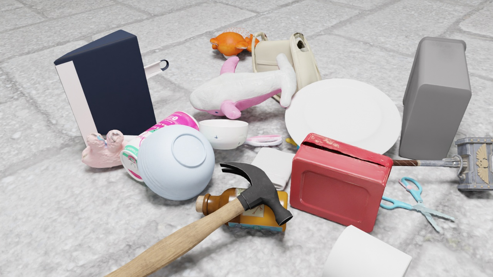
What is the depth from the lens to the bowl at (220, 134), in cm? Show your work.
Opposite edges: (199, 130), (247, 130)
True size across the view ≈ 10.3 cm
Apparent size = 247 - 199 = 48 px
Focal length ≈ 350 px
Distance = focal length × true size / apparent size = 350 × 10.3 / 48 = 75.1 cm
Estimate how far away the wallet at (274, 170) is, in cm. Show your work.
Opposite edges: (251, 163), (291, 174)
True size across the view ≈ 8.4 cm
Apparent size = √((291 - 251)² + (174 - 163)²) = 41 px
Distance = focal length × true size / apparent size = 350 × 8.4 / 41 = 71.7 cm
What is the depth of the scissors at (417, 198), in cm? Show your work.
Opposite edges: (380, 203), (441, 230)
True size across the view ≈ 12.3 cm
Apparent size = √((441 - 380)² + (230 - 203)²) = 67 px
Distance = focal length × true size / apparent size = 350 × 12.3 / 67 = 64.3 cm
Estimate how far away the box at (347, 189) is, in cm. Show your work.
Opposite edges: (291, 166), (382, 195)
True size across the view ≈ 16.7 cm
Apparent size = √((382 - 291)² + (195 - 166)²) = 96 px
Distance = focal length × true size / apparent size = 350 × 16.7 / 96 = 60.9 cm
